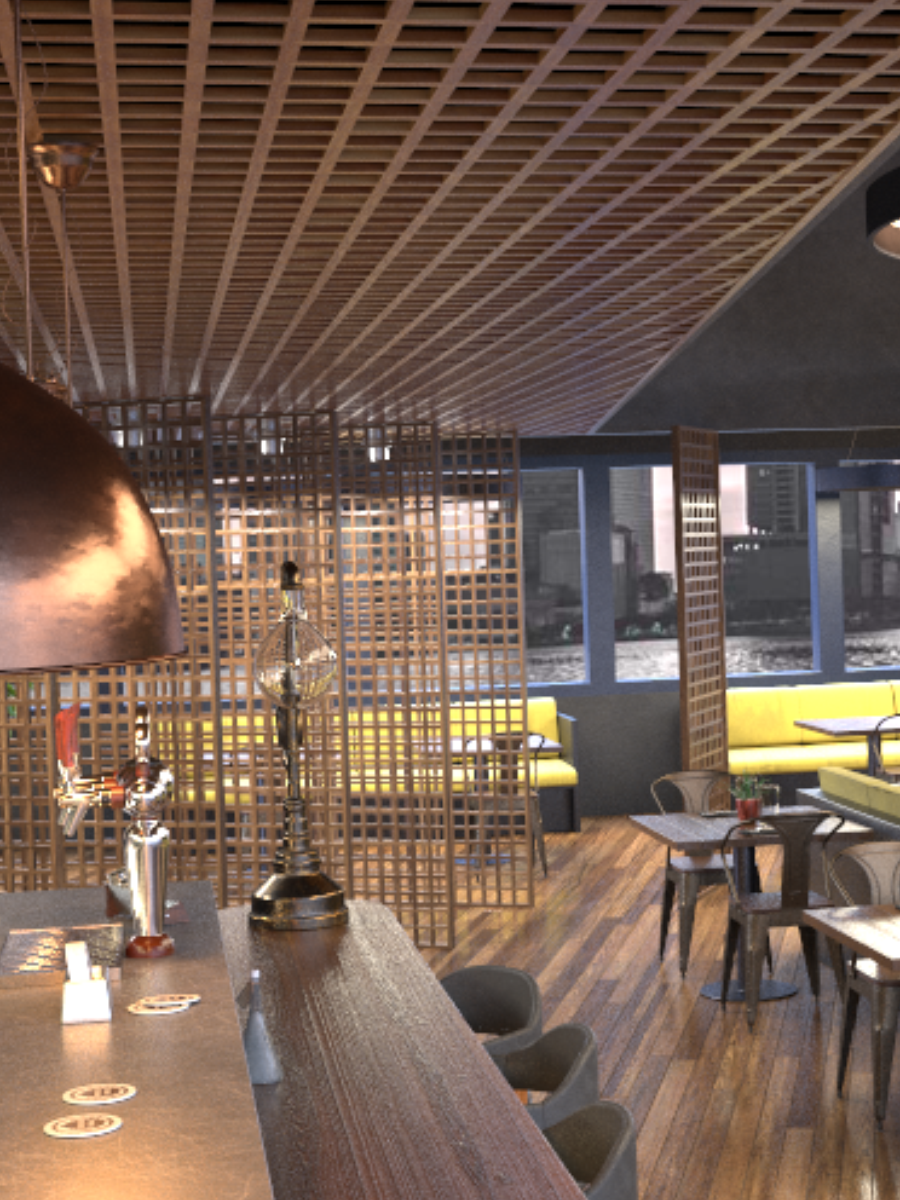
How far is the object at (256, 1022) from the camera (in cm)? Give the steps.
Endpoints: (251, 969), (276, 1085)
Physical size ~ 21.7 cm
Size in pixels = sqrt((276 - 251)**2 + (1085 - 969)**2) = 119 px
Focal length ~ 2150 px
Distance = focal length * physical size / size in pixels = 2150 * 21.7 / 119 = 392.1 cm
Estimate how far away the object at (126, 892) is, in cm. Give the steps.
Endpoints: (106, 876), (187, 920)
Physical size ~ 17.1 cm
Size in pixels = sqrt((187 - 106)**2 + (920 - 876)**2) = 92 px
Distance = focal length * physical size / size in pixels = 2150 * 17.1 / 92 = 399.6 cm
